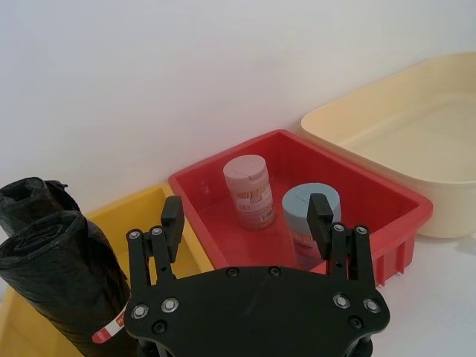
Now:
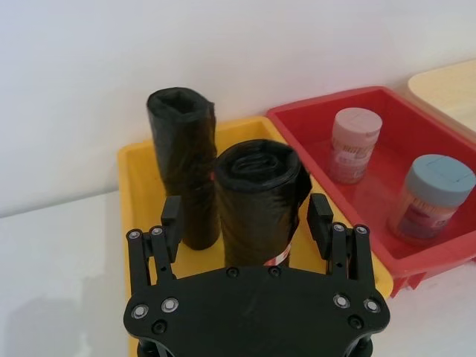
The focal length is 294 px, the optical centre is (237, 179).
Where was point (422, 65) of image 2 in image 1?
[314, 103]
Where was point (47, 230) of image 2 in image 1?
out of view
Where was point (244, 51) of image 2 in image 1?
[121, 130]
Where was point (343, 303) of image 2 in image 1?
on the gripper
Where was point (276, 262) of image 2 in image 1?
[112, 333]
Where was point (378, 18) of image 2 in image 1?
[247, 75]
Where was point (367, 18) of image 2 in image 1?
[236, 78]
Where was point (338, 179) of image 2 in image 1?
[249, 227]
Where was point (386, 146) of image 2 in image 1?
[298, 183]
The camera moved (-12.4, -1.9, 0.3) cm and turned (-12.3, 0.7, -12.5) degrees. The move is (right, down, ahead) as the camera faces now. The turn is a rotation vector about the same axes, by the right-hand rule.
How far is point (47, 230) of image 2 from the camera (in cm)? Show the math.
Match in image 1: out of view, so can't triangulate
Depth by eye: about 33.6 cm
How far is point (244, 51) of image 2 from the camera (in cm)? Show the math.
Match in image 1: (121, 130)
Lens distortion: small
Without the rotation = (121, 130) rotated by (12.3, -0.7, 12.5) degrees = (130, 35)
Disparity in x = 130 - 244 = -114 px
Pixels from centre = 130 - 237 = -107 px
Depth = (focal length * move right - pixels from centre * move ahead) / disparity = (294 * (-12.4) - (-107) * 0.3) / (-114) = (-3645.6 - (-32.1)) / (-114) = -3613.5 / (-114) = 31.7 cm
